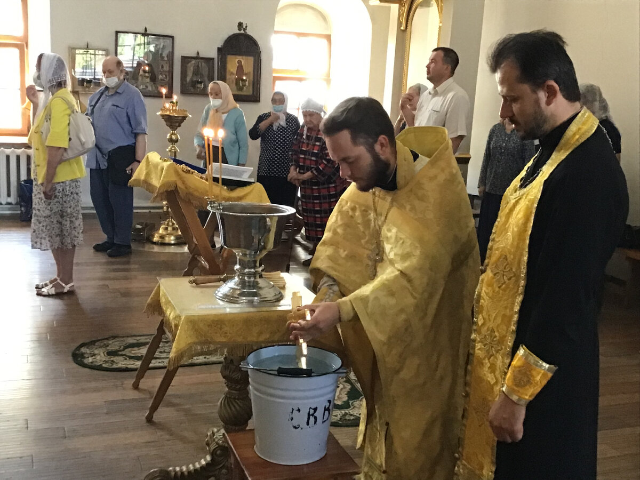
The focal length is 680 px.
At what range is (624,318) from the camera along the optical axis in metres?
5.15

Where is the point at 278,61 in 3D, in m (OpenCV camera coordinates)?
(-0.62, -2.66, 10.10)

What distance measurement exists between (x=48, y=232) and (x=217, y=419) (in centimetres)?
222

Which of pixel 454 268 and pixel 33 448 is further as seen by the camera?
pixel 33 448

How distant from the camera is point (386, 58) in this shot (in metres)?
9.37

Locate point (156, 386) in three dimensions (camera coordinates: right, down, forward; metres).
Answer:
(-0.81, 0.72, 3.34)

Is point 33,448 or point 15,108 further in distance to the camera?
point 15,108

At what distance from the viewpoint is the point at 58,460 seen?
8.53ft

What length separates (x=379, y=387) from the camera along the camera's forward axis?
6.81 ft

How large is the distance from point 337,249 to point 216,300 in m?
0.43

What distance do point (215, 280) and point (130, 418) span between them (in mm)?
978

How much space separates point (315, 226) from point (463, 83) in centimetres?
212

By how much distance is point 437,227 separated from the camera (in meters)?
1.93

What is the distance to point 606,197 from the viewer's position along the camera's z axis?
56.7 inches

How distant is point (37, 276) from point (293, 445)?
3989mm

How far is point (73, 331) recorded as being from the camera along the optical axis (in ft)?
13.3

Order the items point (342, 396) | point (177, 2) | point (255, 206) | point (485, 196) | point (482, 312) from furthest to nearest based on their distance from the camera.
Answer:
point (177, 2)
point (485, 196)
point (342, 396)
point (255, 206)
point (482, 312)

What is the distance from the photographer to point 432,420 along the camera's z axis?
78.9 inches

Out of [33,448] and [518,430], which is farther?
[33,448]

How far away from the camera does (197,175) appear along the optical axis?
12.3 ft

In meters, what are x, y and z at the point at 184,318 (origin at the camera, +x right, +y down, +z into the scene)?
(-0.40, 0.23, 2.02)

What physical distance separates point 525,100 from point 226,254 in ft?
5.98

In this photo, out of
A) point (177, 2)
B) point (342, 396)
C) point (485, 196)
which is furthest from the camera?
point (177, 2)
